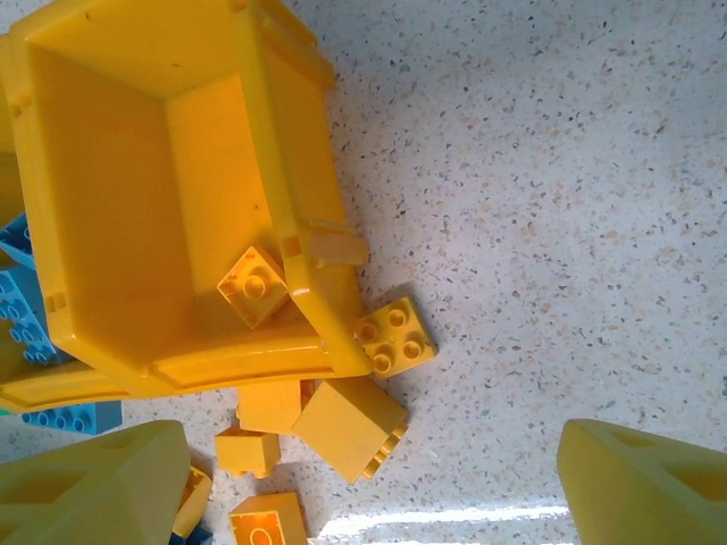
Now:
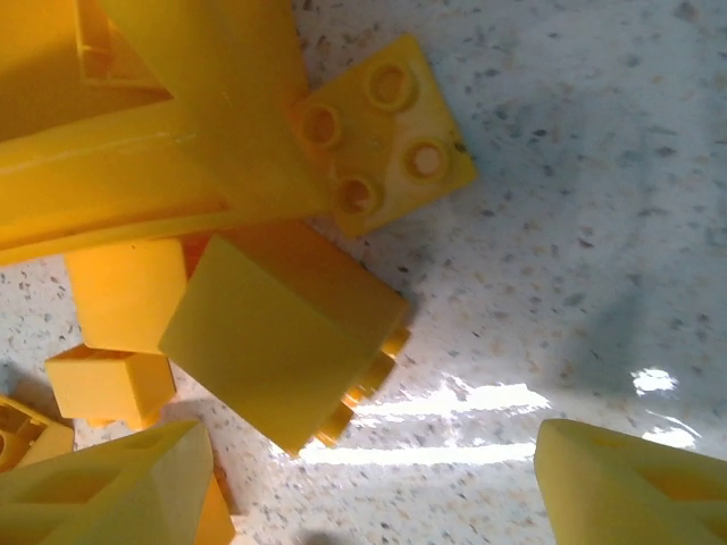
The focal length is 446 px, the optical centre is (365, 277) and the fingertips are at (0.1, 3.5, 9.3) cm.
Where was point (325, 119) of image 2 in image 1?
[370, 330]
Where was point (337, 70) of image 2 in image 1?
[375, 303]
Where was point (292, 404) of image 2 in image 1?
[352, 457]
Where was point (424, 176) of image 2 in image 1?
[412, 355]
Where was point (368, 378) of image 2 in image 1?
[386, 446]
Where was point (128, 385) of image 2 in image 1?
[261, 450]
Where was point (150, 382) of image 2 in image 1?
[270, 450]
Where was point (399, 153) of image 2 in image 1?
[401, 345]
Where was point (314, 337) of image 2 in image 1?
[363, 427]
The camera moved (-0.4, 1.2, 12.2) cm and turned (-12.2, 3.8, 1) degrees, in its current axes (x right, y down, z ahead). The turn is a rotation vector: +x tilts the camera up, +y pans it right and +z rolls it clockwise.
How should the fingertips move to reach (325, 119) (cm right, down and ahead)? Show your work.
Match in image 1: (370, 330)
Lens distortion: small
With the camera's turn undone = (370, 330) rotated by (12.2, -3.8, -1) degrees = (340, 235)
Shift in y = 235 - 119 = 116 px
Pixels from centre = 235 - 277 = -42 px
Depth = (focal length · move down - pixels from centre · move ahead) / shift = (446 · 1.2 - (-42) · 12.2) / 116 = (535.2 - (-512.4)) / 116 = 1047.6 / 116 = 9.0 cm
Right of the camera = (x - centre x) · depth / focal length = (325 - 365) · 9.0 / 446 = -0.8 cm
Down from the camera = (y - centre y) · depth / focal length = (119 - 277) · 9.0 / 446 = -3.2 cm
From the fingertips = (right, down, depth) - fingertips = (-0.8, -3.2, 9.0) - (0.1, 3.5, 9.3) = (-0.9, -6.7, -0.3) cm
Between the fingers? no
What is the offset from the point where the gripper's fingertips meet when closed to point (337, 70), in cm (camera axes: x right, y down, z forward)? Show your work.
Match in image 1: (375, 303)
Lens distortion: small
With the camera's turn undone = (375, 303) rotated by (12.2, -3.8, -1) degrees = (345, 207)
Shift in y = 207 - 70 = 137 px
Pixels from centre = 207 - 277 = -70 px
Depth = (focal length · move down - pixels from centre · move ahead) / shift = (446 · 1.2 - (-70) · 12.2) / 137 = (535.2 - (-854)) / 137 = 1389.2 / 137 = 10.1 cm
Right of the camera = (x - centre x) · depth / focal length = (337 - 365) · 10.1 / 446 = -0.6 cm
Down from the camera = (y - centre y) · depth / focal length = (70 - 277) · 10.1 / 446 = -4.7 cm
From the fingertips = (right, down, depth) - fingertips = (-0.6, -4.7, 10.1) - (0.1, 3.5, 9.3) = (-0.7, -8.2, 0.8) cm
Between the fingers? no
